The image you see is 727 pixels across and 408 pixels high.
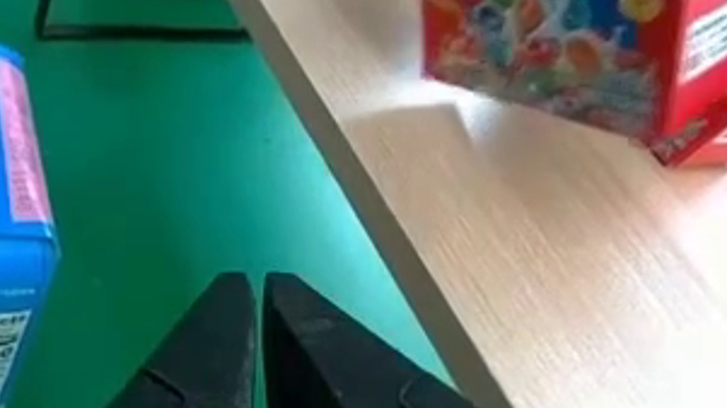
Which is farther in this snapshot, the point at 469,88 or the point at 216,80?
the point at 216,80

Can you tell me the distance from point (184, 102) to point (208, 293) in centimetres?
33.6

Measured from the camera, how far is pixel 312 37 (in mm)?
240

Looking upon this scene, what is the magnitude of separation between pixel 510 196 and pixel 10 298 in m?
0.139

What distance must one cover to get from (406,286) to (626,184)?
0.340ft

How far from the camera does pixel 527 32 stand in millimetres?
222

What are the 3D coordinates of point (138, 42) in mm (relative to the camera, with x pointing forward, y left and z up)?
(431, 127, 92)

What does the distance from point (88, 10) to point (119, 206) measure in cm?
14.4

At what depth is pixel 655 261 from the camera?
9.77 inches

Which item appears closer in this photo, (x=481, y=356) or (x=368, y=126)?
(x=481, y=356)

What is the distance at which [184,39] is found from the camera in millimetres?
451

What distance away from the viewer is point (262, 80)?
463 mm

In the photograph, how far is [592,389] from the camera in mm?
197

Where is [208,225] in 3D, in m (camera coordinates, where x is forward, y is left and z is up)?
(0.369, 0.074, -0.010)

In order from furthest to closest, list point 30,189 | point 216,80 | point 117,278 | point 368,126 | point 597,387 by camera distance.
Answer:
point 216,80
point 117,278
point 368,126
point 597,387
point 30,189

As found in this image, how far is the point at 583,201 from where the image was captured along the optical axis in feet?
0.824

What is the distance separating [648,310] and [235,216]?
0.205 metres

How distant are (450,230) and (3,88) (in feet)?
0.399

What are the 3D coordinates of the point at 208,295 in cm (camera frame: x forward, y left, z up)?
(9.5, 1.9, -1.1)

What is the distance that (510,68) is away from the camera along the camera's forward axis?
0.232 metres

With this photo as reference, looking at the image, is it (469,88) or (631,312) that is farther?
(469,88)

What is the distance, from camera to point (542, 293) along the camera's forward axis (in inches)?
8.34

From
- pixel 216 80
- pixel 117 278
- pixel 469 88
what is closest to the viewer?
pixel 469 88
